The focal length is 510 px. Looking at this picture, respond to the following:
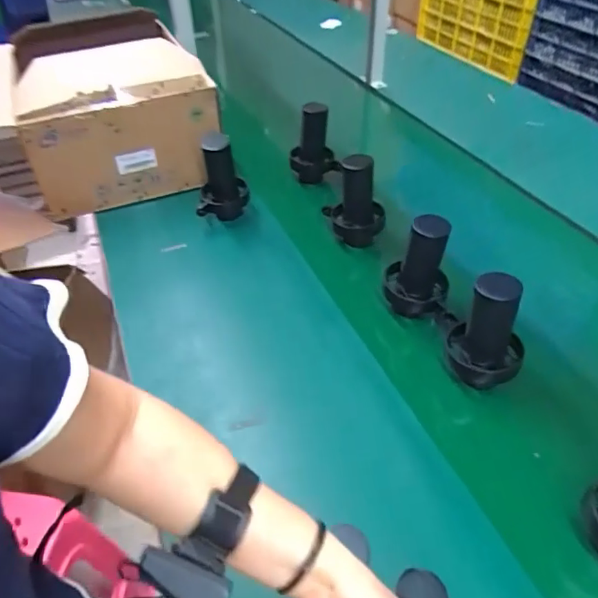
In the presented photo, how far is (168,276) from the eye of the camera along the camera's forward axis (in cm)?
96.5

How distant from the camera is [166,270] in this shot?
0.974 meters

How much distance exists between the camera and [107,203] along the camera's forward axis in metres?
1.062

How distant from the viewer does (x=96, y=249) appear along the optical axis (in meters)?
2.195

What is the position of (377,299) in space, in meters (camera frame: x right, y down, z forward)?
(0.139, 0.000, 0.938)

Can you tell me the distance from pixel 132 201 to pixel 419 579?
882 millimetres

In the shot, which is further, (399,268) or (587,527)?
(399,268)

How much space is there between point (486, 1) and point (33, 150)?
6.412ft

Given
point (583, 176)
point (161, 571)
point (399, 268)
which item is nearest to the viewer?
point (161, 571)

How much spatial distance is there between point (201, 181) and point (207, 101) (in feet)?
0.550

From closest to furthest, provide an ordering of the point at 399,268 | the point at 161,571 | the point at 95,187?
the point at 161,571 < the point at 399,268 < the point at 95,187

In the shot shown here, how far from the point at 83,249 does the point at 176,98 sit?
146.2 centimetres

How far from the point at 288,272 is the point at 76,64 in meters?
0.637

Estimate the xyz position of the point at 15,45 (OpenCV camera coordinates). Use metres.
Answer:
(-0.728, -0.650, 1.253)

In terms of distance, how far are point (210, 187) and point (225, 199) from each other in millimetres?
41

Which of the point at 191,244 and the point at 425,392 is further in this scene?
the point at 191,244

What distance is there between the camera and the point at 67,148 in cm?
98.0

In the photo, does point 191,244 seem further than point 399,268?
Yes

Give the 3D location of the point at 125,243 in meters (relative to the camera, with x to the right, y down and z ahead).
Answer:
(-0.366, -0.117, 1.037)

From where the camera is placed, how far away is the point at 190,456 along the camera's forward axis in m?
0.371

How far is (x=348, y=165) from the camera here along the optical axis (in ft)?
2.886

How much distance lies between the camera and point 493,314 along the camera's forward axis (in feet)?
2.137

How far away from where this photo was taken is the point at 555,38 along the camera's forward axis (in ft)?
6.061
